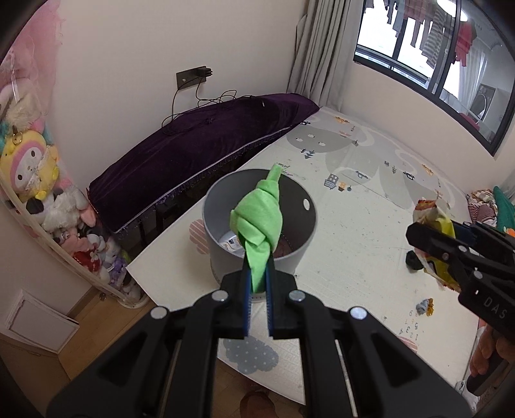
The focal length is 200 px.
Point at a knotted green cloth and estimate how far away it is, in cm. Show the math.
Pixel: (259, 221)
Edge pixels: (255, 185), (256, 293)
Span in pixels = √((256 − 255)² + (293 − 185)²) = 108 px
True span ≈ 6.0 cm
Depth = focal length × true span / span in pixels = 200 × 6.0 / 108 = 11.1 cm
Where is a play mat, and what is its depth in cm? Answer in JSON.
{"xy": [369, 205], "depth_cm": 76.4}
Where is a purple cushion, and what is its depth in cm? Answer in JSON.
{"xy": [200, 154], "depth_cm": 72.3}
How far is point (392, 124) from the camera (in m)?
1.221
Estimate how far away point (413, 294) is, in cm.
52.2
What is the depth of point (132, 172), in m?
0.607
